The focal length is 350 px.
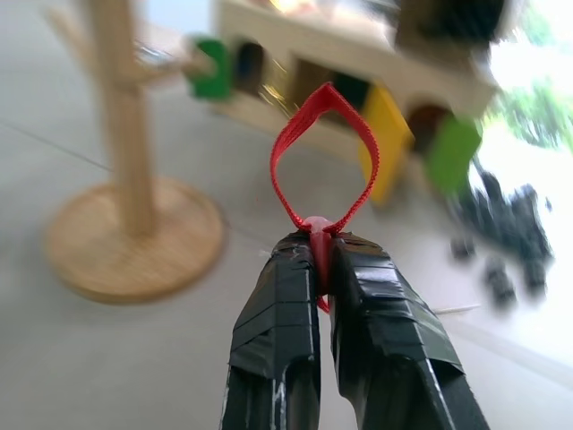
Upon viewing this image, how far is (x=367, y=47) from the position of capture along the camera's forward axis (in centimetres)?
33.8

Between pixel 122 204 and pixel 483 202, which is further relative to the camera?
pixel 483 202

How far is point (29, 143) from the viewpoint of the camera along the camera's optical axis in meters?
0.351

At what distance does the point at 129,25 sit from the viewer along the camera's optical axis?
178mm

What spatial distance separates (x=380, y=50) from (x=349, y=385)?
13.18 inches

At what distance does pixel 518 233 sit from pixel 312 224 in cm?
34.2

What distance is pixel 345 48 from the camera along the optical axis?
0.347m

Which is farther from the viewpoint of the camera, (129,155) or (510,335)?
(510,335)

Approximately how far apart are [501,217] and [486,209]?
0.016 metres

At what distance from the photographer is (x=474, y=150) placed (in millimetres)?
347

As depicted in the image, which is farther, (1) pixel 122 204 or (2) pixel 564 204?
(2) pixel 564 204

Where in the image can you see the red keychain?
(324,154)

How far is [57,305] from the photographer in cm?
23.2

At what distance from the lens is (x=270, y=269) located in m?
0.074

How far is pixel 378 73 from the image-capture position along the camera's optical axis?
0.344 m

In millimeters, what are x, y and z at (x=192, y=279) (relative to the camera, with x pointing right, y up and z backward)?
(-65, -47, -259)

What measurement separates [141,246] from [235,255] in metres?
0.073

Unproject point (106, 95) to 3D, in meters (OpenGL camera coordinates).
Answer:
(-0.096, 0.066, -0.193)
